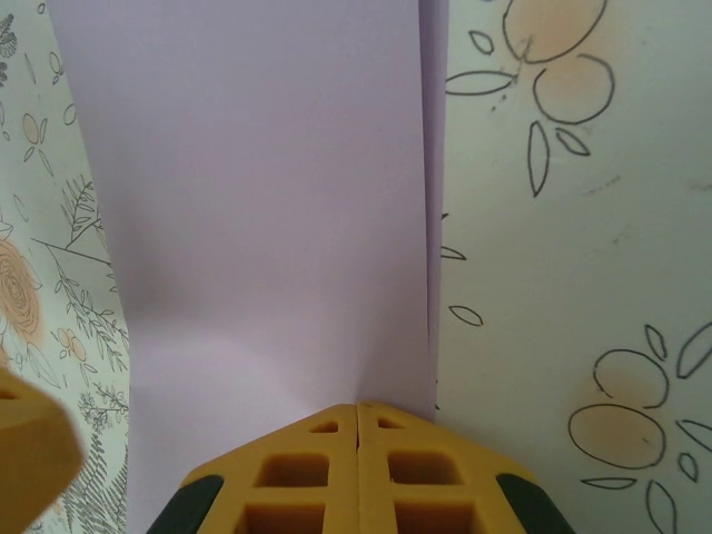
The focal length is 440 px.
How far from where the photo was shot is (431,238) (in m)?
0.07

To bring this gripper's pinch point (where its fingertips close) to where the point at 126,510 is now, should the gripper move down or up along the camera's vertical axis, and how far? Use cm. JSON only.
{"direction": "down", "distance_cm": 6.4}

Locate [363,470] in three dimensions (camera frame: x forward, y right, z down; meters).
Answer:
(0.065, 0.001, 0.030)

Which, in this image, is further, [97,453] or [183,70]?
[97,453]

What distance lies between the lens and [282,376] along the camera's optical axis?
103mm

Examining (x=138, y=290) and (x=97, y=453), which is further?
(x=97, y=453)

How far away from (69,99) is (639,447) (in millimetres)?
153

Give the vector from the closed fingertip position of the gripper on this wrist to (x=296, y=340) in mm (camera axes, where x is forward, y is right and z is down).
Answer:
(4, -14, -18)

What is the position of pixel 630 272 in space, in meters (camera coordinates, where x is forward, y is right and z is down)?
(0.060, 0.037, 0.001)

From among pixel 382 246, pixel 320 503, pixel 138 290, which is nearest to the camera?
pixel 320 503

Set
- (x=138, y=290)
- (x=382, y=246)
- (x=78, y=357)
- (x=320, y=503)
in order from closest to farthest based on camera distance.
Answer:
(x=320, y=503) < (x=382, y=246) < (x=138, y=290) < (x=78, y=357)

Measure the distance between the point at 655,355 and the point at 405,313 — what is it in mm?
39

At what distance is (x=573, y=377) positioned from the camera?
0.07 meters

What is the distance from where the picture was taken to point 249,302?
0.10 metres

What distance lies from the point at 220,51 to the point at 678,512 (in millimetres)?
111

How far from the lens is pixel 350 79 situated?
0.07 m

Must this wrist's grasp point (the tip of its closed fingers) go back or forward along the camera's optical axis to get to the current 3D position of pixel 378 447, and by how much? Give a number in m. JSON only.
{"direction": "back", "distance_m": 0.022}

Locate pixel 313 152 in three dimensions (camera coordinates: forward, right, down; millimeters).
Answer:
(82, -8, -21)

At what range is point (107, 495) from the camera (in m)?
0.18

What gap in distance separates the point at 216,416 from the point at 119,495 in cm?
9.4

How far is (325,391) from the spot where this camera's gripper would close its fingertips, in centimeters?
1.1

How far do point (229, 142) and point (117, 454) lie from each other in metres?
0.14

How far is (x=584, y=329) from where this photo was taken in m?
0.07

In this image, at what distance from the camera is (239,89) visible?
8.7 centimetres

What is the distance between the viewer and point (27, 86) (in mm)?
131

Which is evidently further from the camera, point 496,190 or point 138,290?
point 138,290

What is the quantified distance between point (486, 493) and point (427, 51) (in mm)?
64
